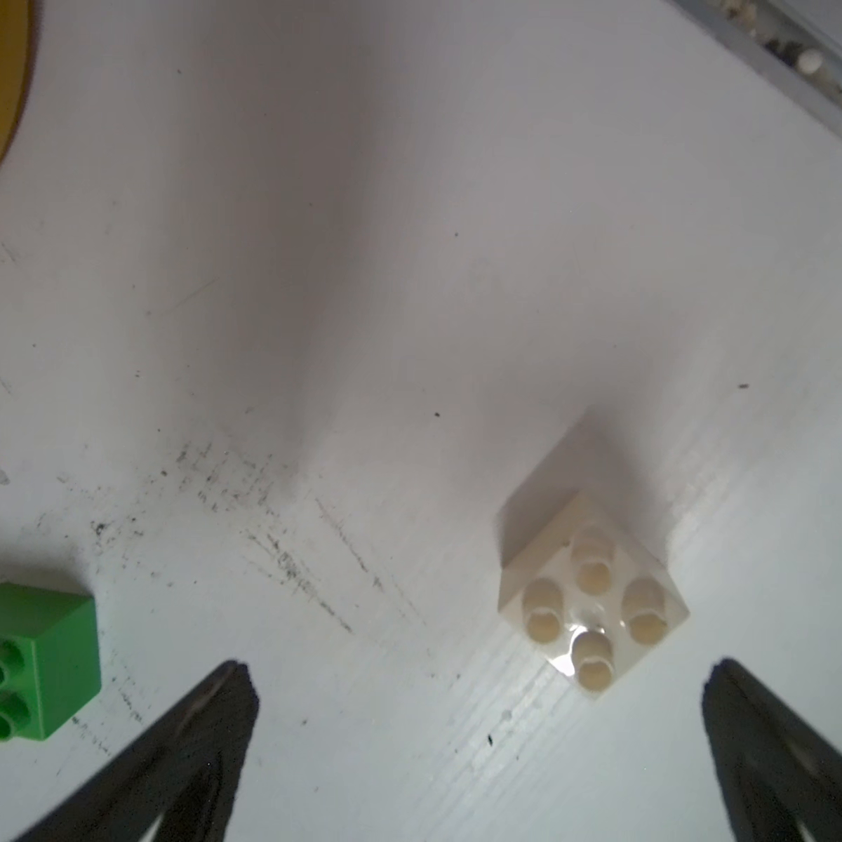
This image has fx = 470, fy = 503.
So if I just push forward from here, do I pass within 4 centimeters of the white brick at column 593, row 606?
yes
